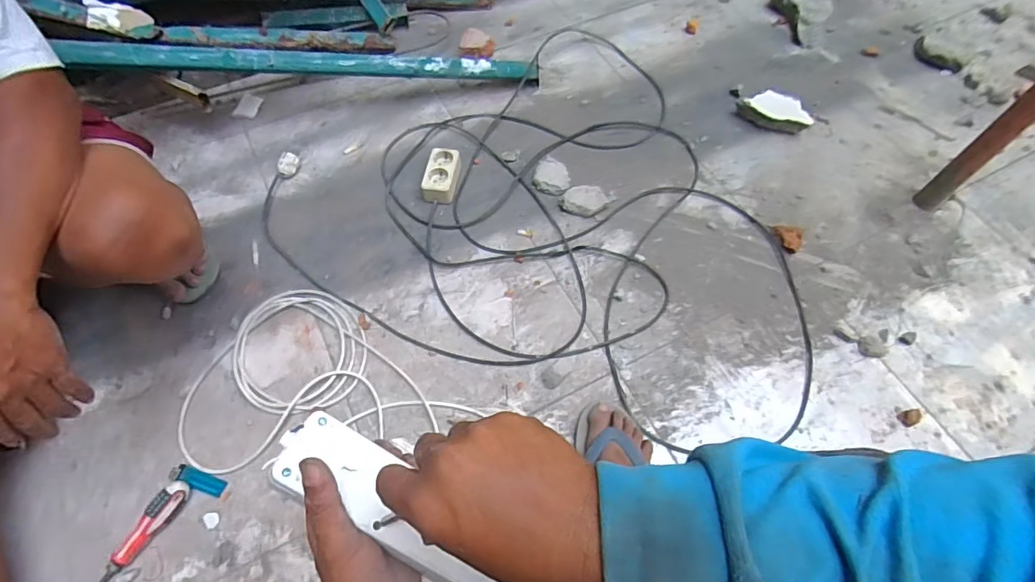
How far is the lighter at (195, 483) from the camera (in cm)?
71.4
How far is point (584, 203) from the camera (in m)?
0.948
